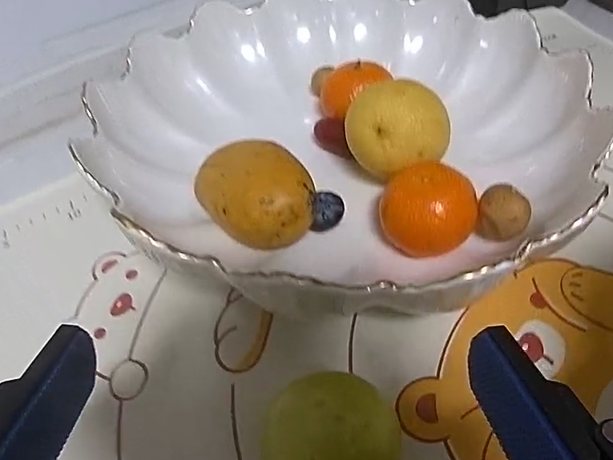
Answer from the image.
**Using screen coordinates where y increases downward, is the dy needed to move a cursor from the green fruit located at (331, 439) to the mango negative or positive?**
negative

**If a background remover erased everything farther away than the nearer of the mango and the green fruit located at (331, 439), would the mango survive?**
no

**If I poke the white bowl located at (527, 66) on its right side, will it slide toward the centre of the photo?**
yes

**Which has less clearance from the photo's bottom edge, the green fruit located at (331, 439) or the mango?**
the green fruit

